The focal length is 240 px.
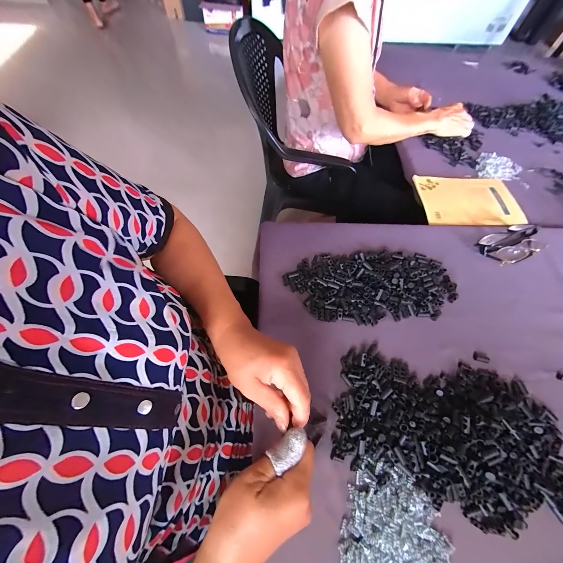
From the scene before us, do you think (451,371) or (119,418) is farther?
(451,371)

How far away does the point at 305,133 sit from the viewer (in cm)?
65.5

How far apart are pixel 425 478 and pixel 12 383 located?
1.286 ft

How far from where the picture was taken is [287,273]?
0.407 m

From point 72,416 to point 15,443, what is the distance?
2.6 centimetres

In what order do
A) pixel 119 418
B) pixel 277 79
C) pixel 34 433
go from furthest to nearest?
pixel 277 79
pixel 119 418
pixel 34 433

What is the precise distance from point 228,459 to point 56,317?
0.857 feet

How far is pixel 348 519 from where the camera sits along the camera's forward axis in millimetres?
267

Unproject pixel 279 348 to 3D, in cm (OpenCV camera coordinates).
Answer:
(-0.2, 7.0, 25.6)

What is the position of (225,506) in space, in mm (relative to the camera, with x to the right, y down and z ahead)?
(-47, 189, 203)

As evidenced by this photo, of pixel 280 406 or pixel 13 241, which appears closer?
pixel 13 241

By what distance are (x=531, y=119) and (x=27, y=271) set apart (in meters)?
1.160

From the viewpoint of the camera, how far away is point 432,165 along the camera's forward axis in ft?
2.009

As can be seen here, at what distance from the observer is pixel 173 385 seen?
221mm

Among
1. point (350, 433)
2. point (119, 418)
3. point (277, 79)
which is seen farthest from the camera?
point (277, 79)

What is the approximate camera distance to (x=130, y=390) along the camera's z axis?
19.0 cm

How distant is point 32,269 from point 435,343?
0.467m

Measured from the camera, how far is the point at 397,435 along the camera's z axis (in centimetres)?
29.7

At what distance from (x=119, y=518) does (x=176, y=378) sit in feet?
0.310

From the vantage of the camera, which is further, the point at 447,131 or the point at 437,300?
the point at 447,131

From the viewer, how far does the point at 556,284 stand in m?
0.435

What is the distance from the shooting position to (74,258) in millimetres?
183

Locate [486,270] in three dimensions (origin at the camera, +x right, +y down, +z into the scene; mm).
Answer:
(370, -19, 436)
